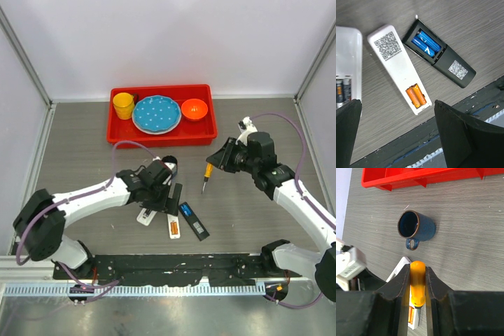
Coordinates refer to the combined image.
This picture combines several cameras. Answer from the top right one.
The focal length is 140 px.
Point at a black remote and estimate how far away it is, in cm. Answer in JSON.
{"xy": [453, 65], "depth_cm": 22.9}
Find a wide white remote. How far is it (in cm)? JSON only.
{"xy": [338, 53], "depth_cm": 16.0}
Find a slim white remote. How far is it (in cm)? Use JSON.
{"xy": [393, 57], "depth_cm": 18.2}
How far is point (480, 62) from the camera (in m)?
0.265
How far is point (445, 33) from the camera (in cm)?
21.5
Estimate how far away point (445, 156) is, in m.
0.115
